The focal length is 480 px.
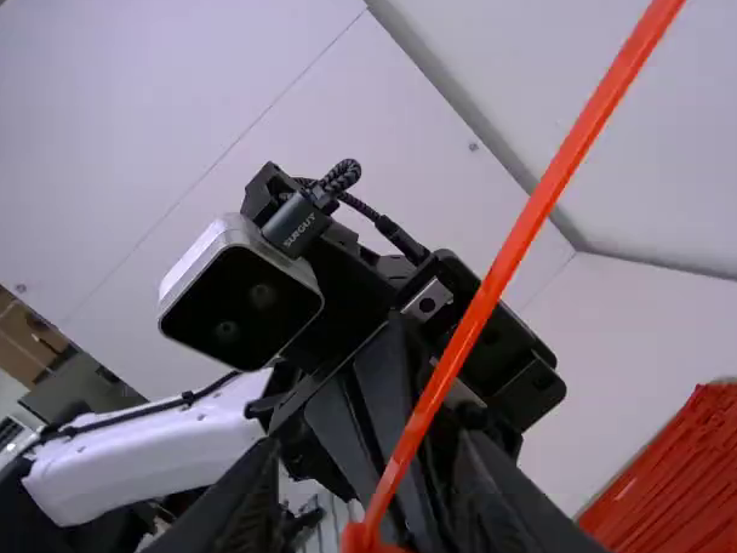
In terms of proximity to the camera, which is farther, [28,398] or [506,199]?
[28,398]

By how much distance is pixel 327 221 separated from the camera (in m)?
0.156

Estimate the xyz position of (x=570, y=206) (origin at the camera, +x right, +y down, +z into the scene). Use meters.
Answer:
(0.382, -0.132, 0.900)

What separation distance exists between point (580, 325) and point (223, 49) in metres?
0.743

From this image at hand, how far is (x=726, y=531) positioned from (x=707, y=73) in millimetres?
426

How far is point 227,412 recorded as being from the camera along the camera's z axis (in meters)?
0.290

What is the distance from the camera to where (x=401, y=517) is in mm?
116

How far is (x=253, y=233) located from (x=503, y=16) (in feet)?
2.082

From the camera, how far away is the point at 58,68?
749mm

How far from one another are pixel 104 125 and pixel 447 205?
0.600 m

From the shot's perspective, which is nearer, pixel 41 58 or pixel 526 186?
pixel 41 58

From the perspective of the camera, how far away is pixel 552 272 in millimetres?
948

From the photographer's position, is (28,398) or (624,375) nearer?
(624,375)

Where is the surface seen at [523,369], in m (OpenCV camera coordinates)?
(0.055, 0.033, 0.170)

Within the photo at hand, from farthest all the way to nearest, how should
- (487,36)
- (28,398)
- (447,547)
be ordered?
(28,398) → (487,36) → (447,547)

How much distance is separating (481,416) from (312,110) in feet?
2.460

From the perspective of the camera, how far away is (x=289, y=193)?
169mm

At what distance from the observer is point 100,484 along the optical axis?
310 mm

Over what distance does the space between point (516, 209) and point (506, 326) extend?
0.790m

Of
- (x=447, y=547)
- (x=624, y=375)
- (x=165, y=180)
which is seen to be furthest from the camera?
(x=165, y=180)

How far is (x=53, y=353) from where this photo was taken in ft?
8.198

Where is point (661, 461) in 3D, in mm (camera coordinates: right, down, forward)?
(315, 199, 503)

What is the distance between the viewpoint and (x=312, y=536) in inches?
32.70
